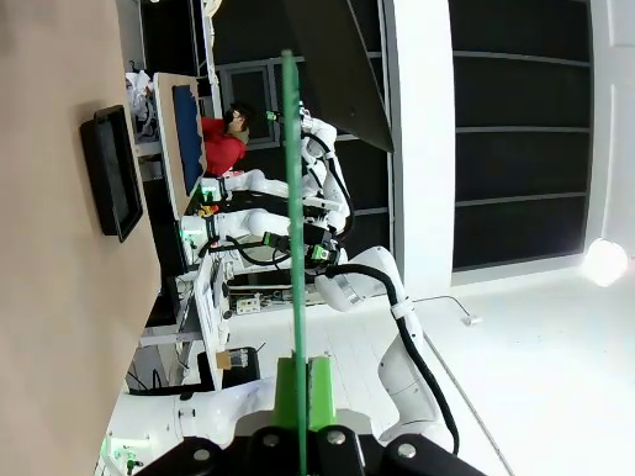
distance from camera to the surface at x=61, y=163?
about 46.6 cm
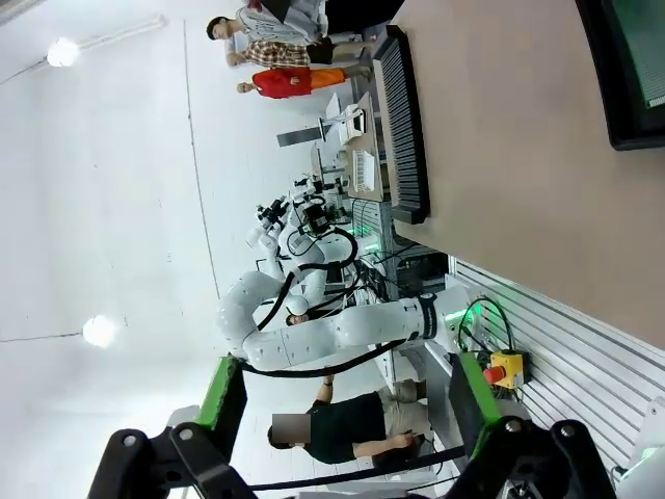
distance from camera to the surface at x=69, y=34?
about 366.4 cm
